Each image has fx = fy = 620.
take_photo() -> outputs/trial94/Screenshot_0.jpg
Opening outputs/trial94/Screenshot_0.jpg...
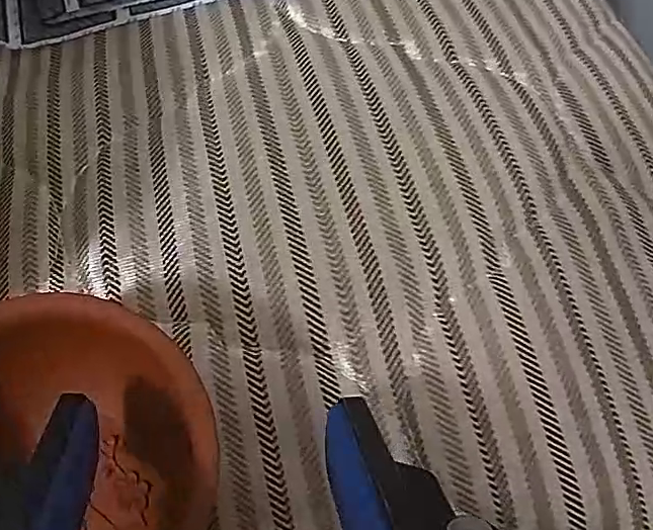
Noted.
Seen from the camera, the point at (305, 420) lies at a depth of 13.7 cm.
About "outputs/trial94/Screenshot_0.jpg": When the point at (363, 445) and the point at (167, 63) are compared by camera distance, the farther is the point at (167, 63).
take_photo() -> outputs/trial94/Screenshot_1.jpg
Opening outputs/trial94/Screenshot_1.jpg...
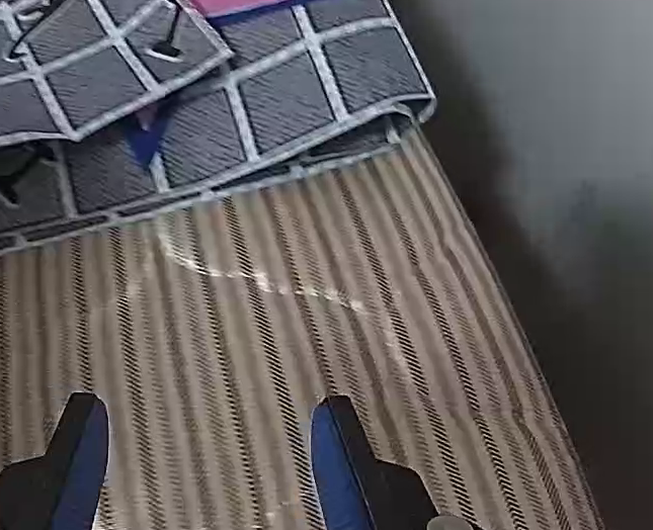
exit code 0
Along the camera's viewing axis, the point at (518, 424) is 20.8 cm out.
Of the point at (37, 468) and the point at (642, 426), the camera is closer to the point at (37, 468).
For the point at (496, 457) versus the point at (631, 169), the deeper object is the point at (631, 169).
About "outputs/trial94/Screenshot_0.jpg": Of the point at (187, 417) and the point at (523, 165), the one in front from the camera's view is the point at (187, 417).
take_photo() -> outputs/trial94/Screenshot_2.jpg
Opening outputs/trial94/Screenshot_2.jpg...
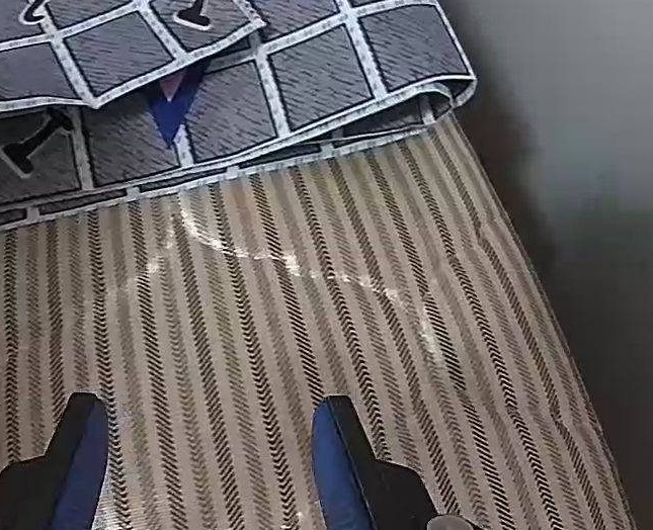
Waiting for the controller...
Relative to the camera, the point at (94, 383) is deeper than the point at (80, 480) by 9.4 cm.
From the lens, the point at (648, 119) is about 29.6 cm away.
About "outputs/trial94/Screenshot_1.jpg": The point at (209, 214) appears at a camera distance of 24.4 cm.
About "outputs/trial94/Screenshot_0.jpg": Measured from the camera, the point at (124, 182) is 16.4 cm away.
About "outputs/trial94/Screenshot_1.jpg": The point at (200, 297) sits 22.3 cm from the camera.
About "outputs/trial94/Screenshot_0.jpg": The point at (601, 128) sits 17.7 cm from the camera.
